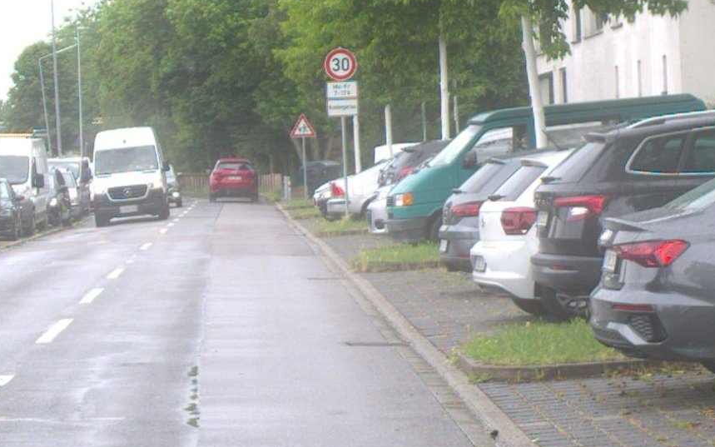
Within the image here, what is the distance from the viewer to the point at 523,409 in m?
17.8

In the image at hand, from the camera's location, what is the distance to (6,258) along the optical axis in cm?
5825

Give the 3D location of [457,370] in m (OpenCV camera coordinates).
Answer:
(0.75, 1.10, 21.36)

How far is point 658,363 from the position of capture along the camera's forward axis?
1585cm

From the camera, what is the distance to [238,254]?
177 feet

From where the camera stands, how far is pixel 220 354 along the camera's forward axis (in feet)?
77.5

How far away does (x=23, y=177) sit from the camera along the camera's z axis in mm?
61225

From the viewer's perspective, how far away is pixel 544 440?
16078 millimetres

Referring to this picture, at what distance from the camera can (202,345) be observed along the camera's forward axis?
24.8 m

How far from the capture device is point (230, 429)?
1711 centimetres
